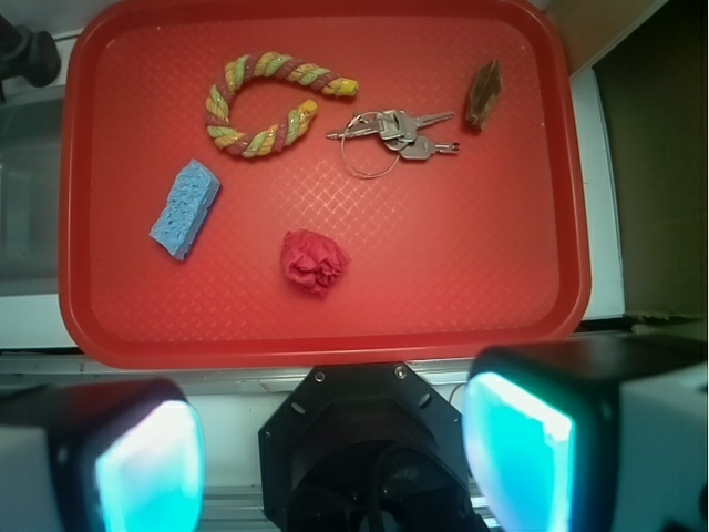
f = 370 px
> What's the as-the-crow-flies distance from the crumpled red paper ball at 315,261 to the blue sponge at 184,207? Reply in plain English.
Straight line: 11.0 centimeters.
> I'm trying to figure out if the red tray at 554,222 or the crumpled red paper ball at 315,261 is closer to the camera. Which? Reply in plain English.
The closer one is the crumpled red paper ball.
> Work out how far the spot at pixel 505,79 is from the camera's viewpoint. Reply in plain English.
I'd say 30.5 centimeters.
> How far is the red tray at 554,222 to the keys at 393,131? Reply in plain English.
I get 15.4 centimeters.
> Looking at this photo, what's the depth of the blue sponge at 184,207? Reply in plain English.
The camera is 27.2 centimeters from the blue sponge at 184,207.
